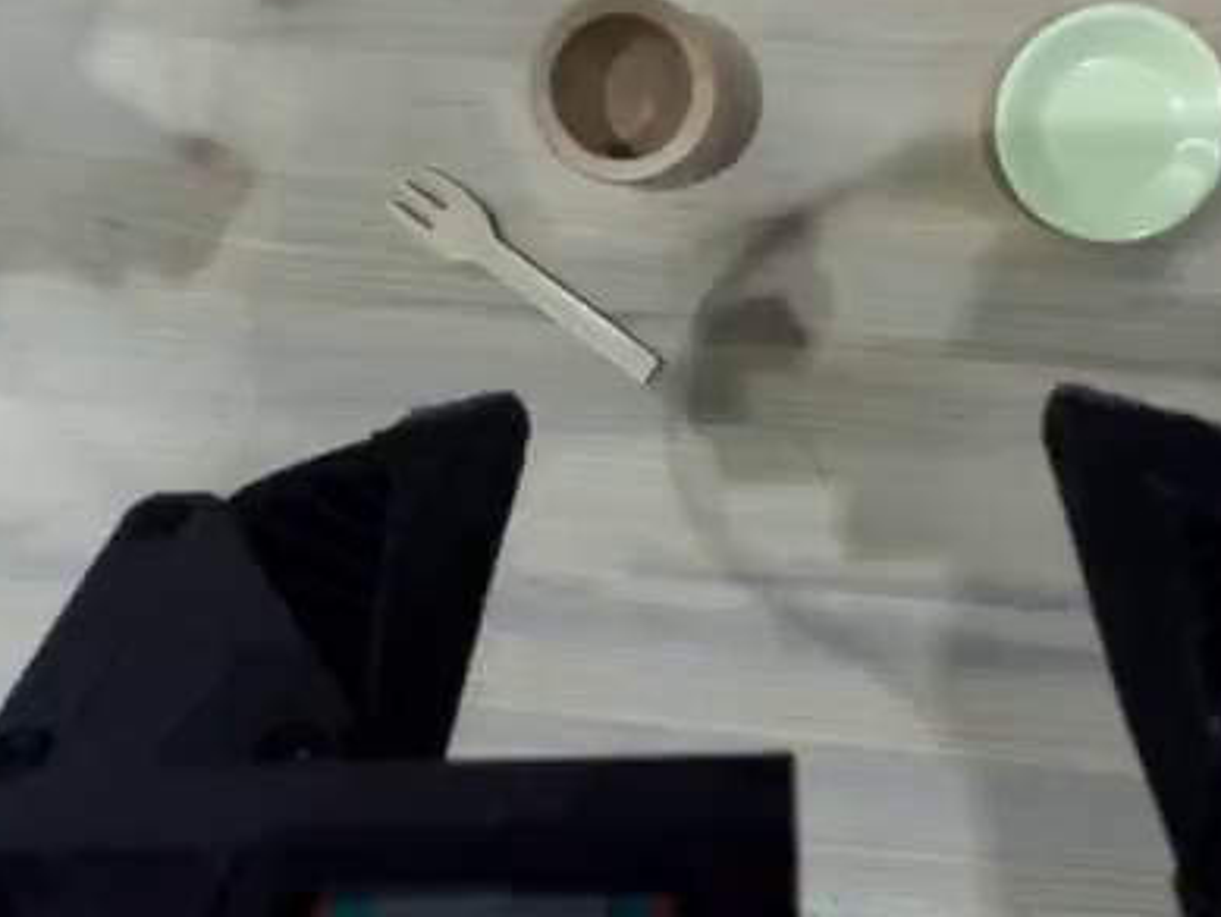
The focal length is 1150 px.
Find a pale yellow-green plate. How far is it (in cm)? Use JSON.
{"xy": [1115, 111], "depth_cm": 39.3}
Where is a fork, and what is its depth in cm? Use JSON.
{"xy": [437, 208], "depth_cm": 41.4}
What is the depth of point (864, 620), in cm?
41.9
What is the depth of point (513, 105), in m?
0.41
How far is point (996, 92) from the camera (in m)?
0.40
